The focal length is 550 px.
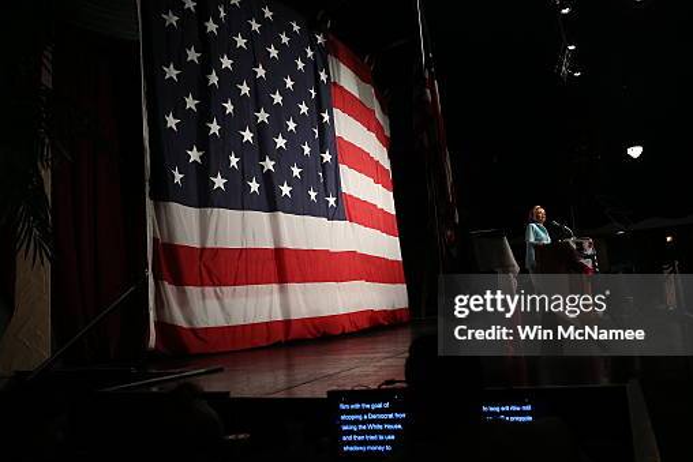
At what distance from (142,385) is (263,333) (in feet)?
6.99

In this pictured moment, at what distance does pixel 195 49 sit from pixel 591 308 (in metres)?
3.69

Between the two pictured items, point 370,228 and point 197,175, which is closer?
point 197,175

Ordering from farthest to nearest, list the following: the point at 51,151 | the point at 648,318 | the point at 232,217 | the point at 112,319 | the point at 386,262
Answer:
the point at 386,262 > the point at 648,318 > the point at 232,217 > the point at 112,319 > the point at 51,151

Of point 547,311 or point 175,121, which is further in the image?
point 547,311

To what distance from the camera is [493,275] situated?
448 cm

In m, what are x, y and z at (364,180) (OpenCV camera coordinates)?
(0.21, -0.58, 6.36)

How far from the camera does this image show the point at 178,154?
3890 mm

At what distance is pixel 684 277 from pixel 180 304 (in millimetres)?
4072

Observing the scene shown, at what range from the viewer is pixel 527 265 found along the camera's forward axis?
480 cm

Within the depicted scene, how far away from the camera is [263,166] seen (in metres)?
4.70

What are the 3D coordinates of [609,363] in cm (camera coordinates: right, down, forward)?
(129, 65, 267)

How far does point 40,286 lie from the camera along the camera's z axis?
3216mm

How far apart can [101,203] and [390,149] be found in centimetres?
506

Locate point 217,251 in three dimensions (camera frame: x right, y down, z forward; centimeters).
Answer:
(-96, 15, 413)

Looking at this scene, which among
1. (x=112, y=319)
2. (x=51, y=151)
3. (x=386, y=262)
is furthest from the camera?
(x=386, y=262)

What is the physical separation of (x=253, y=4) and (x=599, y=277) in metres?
3.81

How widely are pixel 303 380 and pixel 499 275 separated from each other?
2.57 metres

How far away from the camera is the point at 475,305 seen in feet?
15.0

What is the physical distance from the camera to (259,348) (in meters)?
4.52

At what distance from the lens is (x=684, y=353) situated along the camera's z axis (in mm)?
2881

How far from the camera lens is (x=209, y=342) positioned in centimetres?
395

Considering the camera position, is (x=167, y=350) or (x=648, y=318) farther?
(x=648, y=318)
